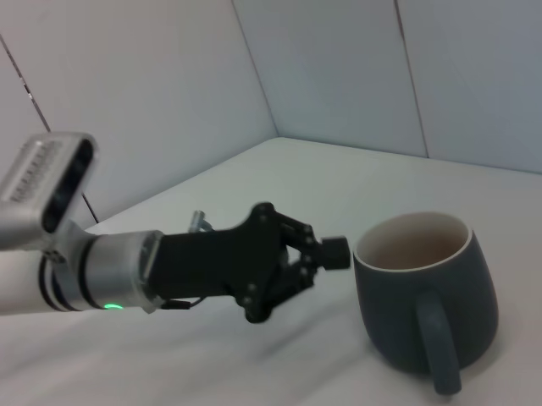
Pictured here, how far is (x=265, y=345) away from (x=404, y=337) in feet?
0.463

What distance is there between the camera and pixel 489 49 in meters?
0.530

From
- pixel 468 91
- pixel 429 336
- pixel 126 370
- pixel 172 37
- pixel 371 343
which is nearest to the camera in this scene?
pixel 429 336

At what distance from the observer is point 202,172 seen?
0.953m

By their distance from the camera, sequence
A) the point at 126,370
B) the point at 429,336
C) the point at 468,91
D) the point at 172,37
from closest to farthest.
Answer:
the point at 429,336
the point at 126,370
the point at 468,91
the point at 172,37

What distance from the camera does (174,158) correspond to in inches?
36.60

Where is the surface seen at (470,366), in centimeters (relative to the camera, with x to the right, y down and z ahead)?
(13.1, 11.0, 35.1)

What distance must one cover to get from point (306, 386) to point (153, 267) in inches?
5.60

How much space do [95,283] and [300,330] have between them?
175mm

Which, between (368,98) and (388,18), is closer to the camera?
(388,18)

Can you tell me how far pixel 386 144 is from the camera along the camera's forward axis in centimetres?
74.4

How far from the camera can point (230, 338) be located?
0.463m

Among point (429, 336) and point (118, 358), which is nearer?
point (429, 336)

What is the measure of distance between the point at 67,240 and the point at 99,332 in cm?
21.6

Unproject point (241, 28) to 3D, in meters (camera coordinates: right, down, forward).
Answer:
(-0.063, -0.318, 0.929)

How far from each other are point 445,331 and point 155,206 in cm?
63.6

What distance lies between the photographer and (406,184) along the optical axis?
636 mm

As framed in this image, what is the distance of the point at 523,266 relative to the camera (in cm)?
43.0

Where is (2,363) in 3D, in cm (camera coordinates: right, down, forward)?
(-29.2, 17.0, 55.1)

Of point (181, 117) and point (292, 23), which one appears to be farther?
point (181, 117)

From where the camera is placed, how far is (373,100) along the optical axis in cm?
72.1

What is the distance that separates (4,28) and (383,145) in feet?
1.900

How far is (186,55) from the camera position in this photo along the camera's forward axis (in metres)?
0.899
